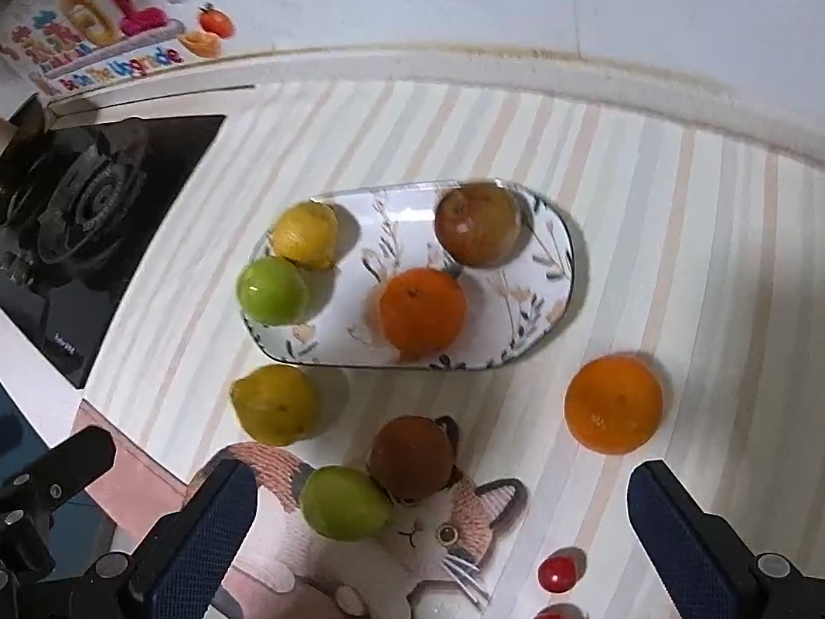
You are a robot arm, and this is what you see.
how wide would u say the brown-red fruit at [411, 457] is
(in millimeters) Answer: about 56 millimeters
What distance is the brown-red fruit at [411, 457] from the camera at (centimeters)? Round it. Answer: about 29 centimeters
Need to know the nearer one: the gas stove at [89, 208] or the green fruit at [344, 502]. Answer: the green fruit
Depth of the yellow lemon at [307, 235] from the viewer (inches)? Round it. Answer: about 14 inches
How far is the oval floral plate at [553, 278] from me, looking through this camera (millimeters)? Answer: about 341 millimeters
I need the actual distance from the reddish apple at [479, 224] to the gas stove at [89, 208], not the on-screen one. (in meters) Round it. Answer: about 0.60 meters
